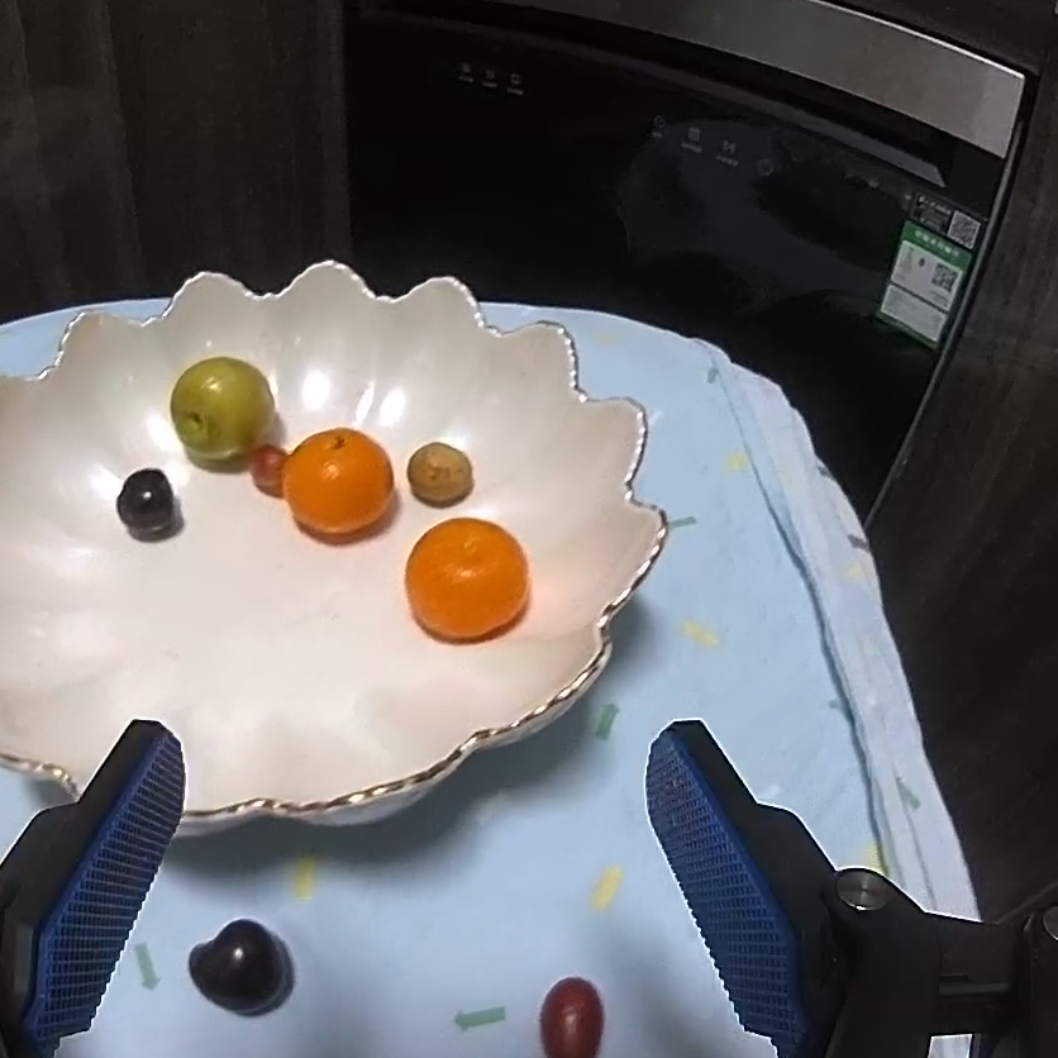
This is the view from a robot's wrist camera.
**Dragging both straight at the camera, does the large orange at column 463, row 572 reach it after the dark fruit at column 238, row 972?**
Yes

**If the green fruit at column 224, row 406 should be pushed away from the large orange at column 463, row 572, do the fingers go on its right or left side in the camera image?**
Right

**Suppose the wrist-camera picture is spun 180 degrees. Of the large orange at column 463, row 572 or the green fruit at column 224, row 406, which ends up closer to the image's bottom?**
The green fruit

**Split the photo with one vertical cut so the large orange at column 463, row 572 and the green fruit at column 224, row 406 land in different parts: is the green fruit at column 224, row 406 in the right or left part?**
Left

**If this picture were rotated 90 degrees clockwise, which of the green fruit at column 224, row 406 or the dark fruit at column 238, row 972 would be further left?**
The dark fruit

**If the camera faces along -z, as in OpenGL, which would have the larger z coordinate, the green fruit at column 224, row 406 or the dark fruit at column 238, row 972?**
The dark fruit

